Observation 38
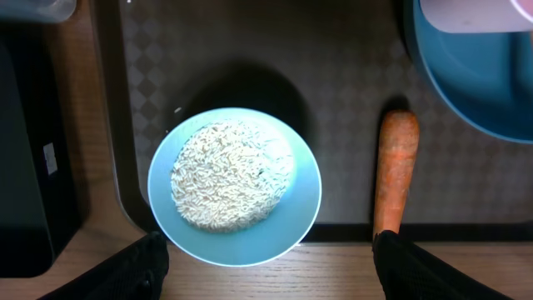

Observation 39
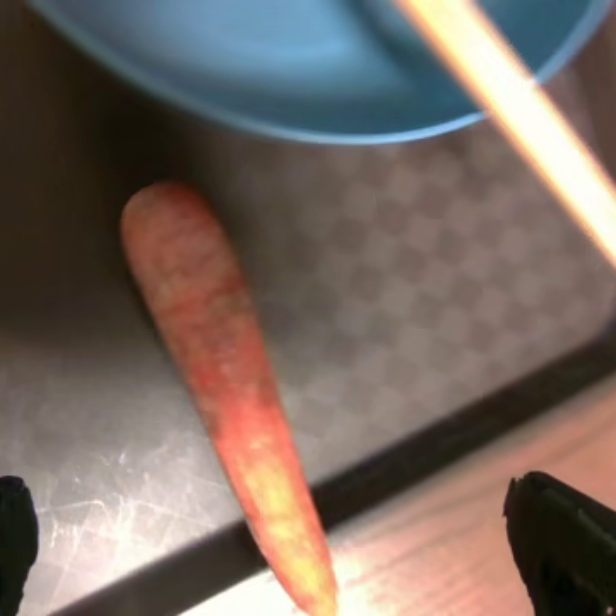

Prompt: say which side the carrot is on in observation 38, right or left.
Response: right

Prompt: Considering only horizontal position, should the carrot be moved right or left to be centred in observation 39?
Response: right

